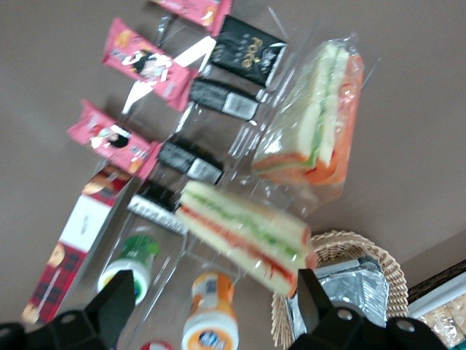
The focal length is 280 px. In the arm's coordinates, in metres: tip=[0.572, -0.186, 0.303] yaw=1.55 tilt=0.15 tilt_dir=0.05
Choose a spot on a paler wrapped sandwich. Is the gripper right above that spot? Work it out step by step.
Paler wrapped sandwich: at (247, 233)
Where the gripper would land: (224, 194)
Error right in the picture ≈ 0.021 m
Error up in the picture ≈ -0.027 m
Picture right, in the arm's axes = (cos(yaw), sin(yaw)) = (cos(1.55), sin(1.55)) = (0.021, 1.000)
Picture up, in the arm's axes = (-sin(yaw), cos(yaw)) = (-1.000, 0.021)
Move = error right * picture right + error up * picture up = 0.021 * (0.021, 1.000) + (-0.027) * (-1.000, 0.021) = (0.027, 0.020) m
Goal = tip + move = (0.572, -0.186) + (0.027, 0.020) = (0.599, -0.166) m
Length of the move = sqrt(0.027^2 + 0.020^2) = 0.034 m
Lined up (within 0.02 m)? 0.034 >= 0.02, so no
